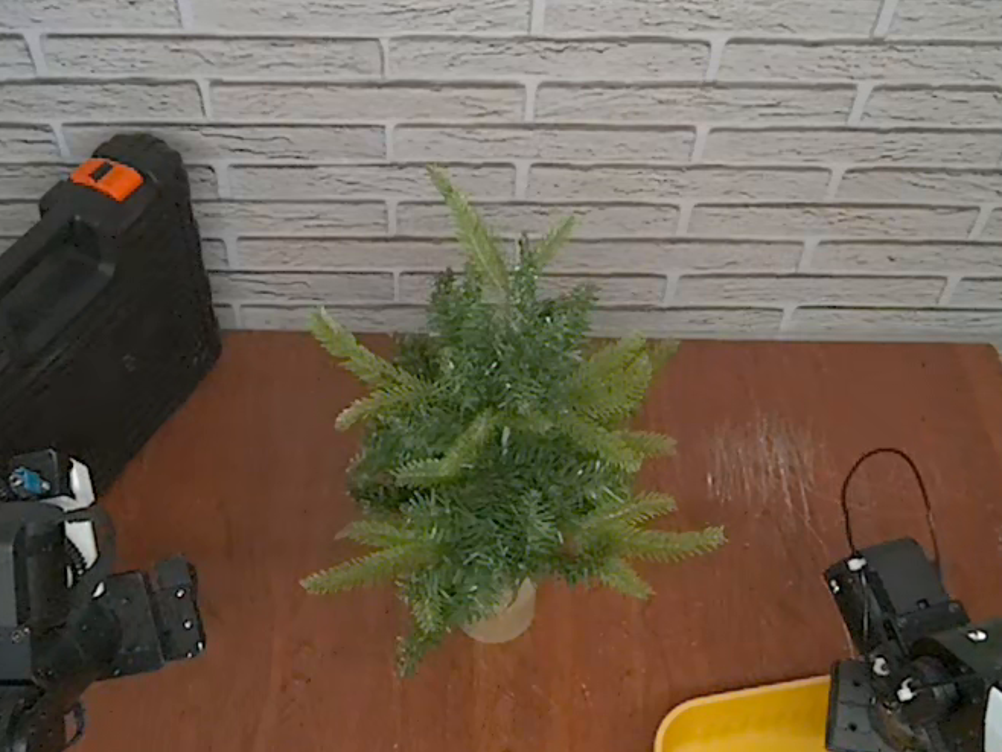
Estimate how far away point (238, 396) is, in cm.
119.4
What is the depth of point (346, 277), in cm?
122.2
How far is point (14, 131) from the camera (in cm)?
106.8
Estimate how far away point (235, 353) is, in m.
1.221
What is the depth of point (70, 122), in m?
1.069
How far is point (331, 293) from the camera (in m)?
1.231
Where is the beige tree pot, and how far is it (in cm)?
(516, 615), 97.0 cm
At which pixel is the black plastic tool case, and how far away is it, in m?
(75, 334), 0.935 m
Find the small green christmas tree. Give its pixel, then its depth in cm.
(485, 462), 82.8 cm
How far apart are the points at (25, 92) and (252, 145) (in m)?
0.213
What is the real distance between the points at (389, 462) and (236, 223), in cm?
42.0
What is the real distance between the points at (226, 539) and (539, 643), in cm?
31.7
